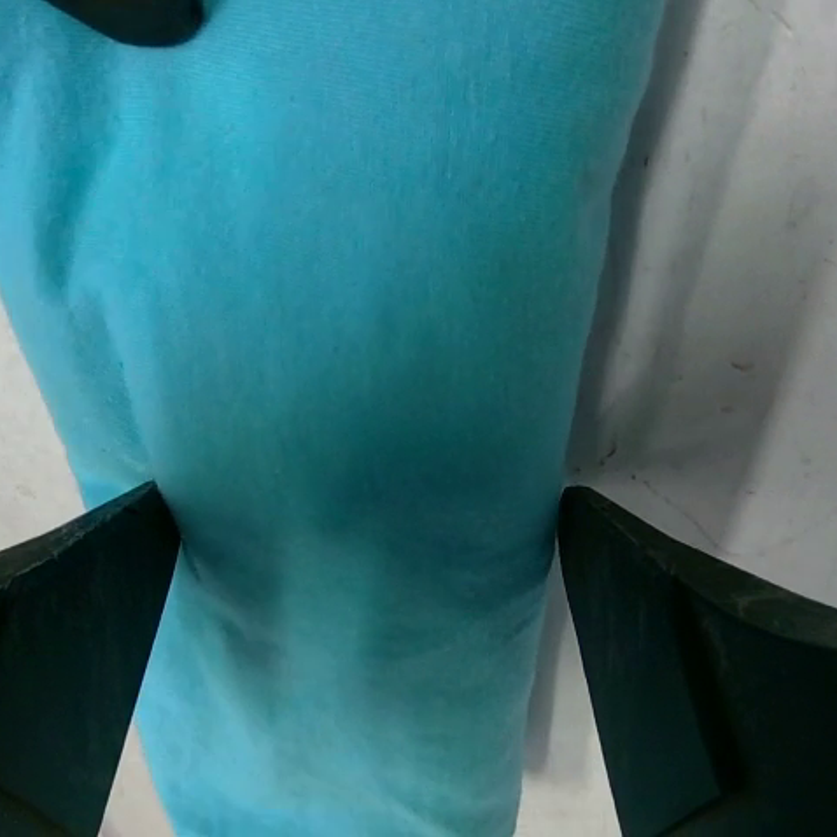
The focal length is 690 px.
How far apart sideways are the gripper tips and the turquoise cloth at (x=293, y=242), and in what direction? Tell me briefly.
My estimate is 1.0 cm to the left.
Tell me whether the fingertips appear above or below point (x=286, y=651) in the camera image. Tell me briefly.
In the camera image, the fingertips are above point (x=286, y=651).
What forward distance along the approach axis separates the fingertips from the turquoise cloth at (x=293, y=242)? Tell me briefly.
Estimated 0.7 cm.
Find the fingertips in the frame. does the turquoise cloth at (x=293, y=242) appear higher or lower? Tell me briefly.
The turquoise cloth at (x=293, y=242) is higher in the frame.
